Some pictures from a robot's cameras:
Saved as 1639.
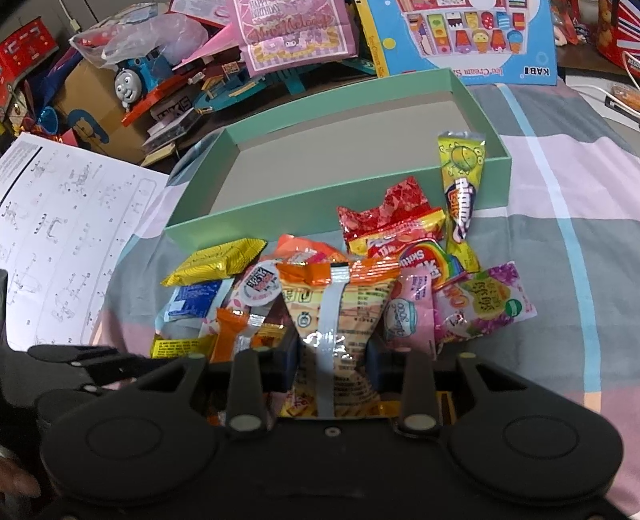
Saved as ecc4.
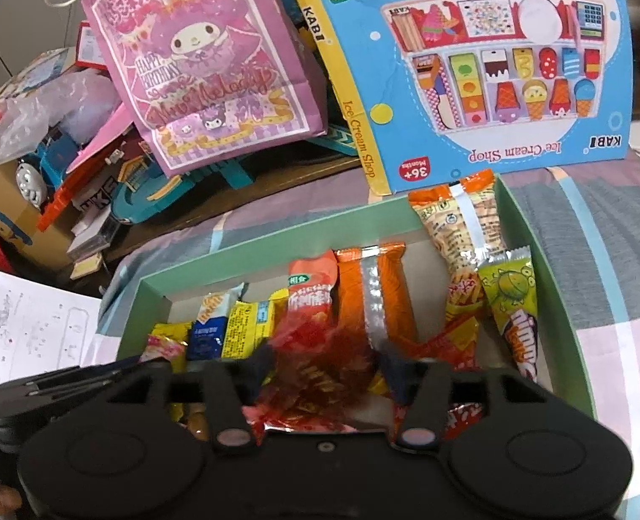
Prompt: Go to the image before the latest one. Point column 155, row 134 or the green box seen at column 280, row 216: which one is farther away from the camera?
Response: Point column 155, row 134

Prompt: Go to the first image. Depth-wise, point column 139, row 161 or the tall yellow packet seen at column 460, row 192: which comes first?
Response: The tall yellow packet seen at column 460, row 192

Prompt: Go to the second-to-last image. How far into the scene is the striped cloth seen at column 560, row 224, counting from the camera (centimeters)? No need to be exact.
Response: Approximately 21 centimeters

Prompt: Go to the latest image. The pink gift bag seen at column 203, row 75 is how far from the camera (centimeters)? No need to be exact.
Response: Approximately 24 centimeters

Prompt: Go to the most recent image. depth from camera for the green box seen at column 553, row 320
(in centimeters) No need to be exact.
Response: Approximately 15 centimeters

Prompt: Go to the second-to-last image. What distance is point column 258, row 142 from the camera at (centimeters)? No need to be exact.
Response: Approximately 47 centimeters

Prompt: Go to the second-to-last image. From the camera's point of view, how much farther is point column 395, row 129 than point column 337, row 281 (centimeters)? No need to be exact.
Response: Approximately 22 centimeters

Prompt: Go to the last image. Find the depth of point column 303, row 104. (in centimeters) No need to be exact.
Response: Approximately 28 centimeters

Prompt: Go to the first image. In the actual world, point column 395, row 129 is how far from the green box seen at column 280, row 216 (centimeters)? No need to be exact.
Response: Approximately 21 centimeters

